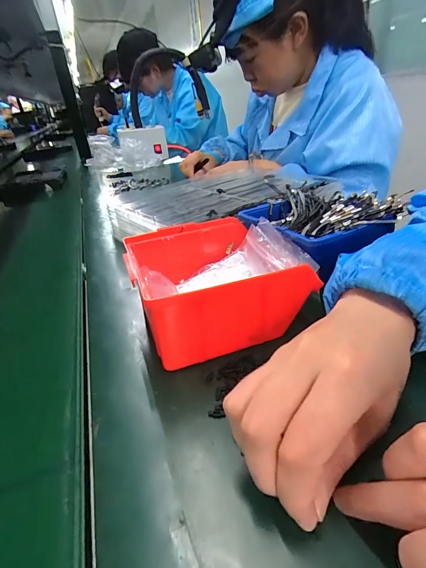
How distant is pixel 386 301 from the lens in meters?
0.197

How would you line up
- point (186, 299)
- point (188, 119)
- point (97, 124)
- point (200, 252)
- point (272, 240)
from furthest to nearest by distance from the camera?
point (97, 124)
point (188, 119)
point (200, 252)
point (272, 240)
point (186, 299)

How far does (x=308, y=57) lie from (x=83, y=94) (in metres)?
1.380

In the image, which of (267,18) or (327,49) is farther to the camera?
(327,49)

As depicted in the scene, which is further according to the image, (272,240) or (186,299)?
(272,240)

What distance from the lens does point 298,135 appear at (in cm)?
62.5

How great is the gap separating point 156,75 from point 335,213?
3.542 feet

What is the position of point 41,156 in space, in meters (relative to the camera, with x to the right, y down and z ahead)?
(-0.733, -0.544, 1.368)

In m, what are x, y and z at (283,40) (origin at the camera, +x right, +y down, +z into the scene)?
(0.115, -0.398, 0.524)

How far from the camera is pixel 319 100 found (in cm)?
57.8

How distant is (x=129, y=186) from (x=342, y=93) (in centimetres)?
47.7

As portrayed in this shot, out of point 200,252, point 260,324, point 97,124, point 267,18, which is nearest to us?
point 260,324

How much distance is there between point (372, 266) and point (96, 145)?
4.089ft

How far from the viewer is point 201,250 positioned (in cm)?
32.8

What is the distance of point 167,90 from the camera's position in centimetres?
121.3

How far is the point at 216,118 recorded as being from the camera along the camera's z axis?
1.343 m

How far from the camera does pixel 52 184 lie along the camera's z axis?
0.806 meters

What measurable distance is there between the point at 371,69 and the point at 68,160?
128.5 cm

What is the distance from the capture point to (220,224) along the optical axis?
326mm

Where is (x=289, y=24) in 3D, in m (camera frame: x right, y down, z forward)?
(0.120, -0.410, 0.505)

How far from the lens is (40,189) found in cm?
79.7

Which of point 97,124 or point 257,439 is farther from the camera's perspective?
point 97,124

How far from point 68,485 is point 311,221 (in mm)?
286
